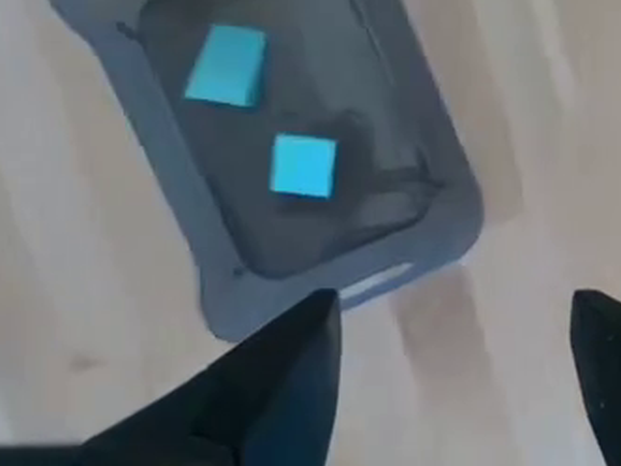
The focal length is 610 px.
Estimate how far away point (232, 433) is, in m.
0.059
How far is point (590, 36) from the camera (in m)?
0.354
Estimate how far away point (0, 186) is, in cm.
34.2
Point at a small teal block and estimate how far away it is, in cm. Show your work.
Pixel: (227, 73)
Edges: (197, 59), (260, 71)
Span in the image = sqrt((260 - 197)^2 + (71 - 59)^2) = 64 px
True span: about 3.3 cm
Distance from the camera = focal length * true span / span in the image = 610 * 3.3 / 64 = 31.5 cm
